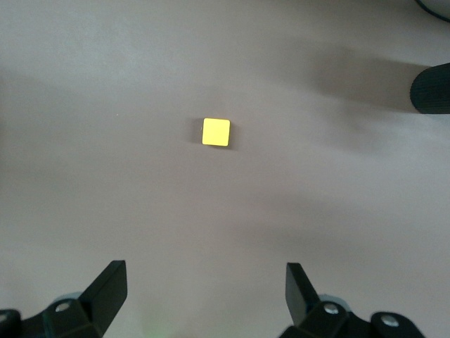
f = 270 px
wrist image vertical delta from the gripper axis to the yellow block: Up 9.7 centimetres.
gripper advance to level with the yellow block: 37.2 centimetres.
